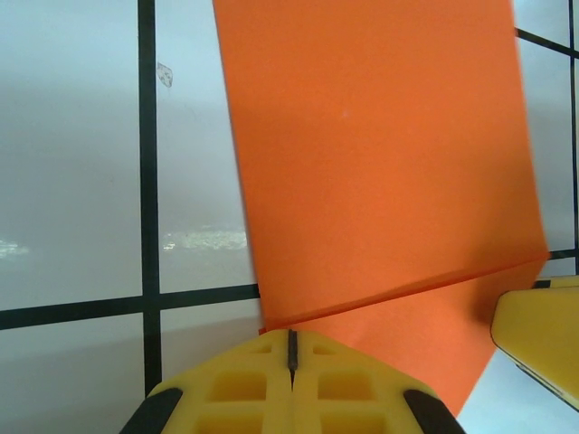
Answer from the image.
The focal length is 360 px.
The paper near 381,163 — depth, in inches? 4.7
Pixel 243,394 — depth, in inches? 2.9
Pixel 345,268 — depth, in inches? 4.4
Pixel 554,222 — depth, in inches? 6.6
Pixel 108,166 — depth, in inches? 3.2
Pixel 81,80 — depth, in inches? 3.2
